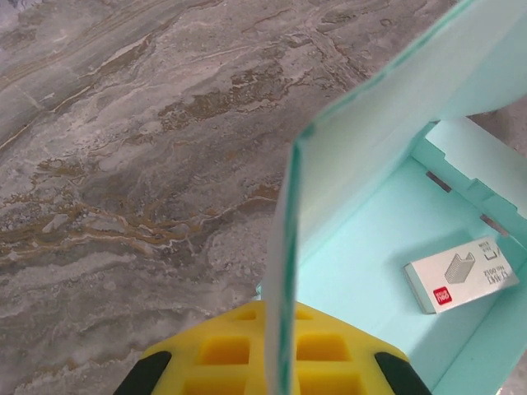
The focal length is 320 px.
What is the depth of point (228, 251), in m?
0.21
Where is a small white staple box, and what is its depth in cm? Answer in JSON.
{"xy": [456, 276], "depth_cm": 18.3}
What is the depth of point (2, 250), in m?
0.20
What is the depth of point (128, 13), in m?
0.31
